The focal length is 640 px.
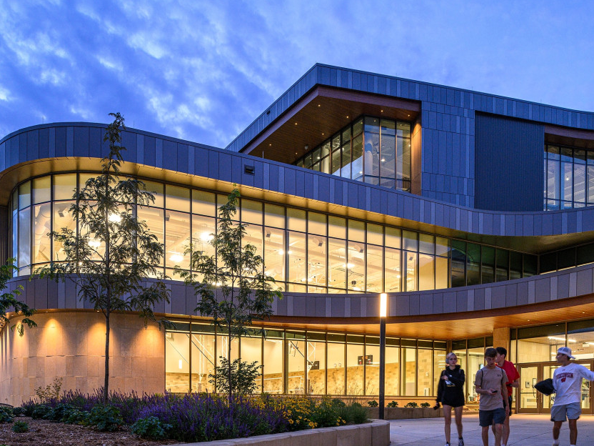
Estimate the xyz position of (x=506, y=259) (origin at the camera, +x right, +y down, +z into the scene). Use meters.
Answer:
(11.69, 2.01, 35.72)

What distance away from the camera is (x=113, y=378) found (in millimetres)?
23749

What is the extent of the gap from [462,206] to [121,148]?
2221 cm

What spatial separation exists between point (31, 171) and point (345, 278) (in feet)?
48.4

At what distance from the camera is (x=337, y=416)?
12.8 m

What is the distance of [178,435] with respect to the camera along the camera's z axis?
9.24 meters

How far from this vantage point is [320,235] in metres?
30.6

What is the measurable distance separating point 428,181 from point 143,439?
93.0ft

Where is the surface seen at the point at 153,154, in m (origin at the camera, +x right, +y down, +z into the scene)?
(-5.52, -2.62, 24.82)

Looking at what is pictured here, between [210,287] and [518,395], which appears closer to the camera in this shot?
[210,287]

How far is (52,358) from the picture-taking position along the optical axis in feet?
77.4

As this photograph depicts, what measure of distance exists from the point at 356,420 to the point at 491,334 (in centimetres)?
1932

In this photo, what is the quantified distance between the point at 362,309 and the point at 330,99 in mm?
12518

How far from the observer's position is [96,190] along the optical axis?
46.5ft

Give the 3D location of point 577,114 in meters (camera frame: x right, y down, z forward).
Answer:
(17.07, -6.62, 38.79)

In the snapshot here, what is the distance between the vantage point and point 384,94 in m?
35.5

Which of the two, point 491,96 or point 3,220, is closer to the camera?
point 3,220

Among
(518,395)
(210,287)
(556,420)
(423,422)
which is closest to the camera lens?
(556,420)

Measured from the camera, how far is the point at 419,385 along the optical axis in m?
33.1

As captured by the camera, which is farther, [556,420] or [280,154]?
[280,154]

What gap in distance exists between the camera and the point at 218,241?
17.6m

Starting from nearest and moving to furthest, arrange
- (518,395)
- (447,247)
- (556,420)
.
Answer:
(556,420) → (518,395) → (447,247)

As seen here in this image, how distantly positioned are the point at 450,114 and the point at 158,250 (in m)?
26.0
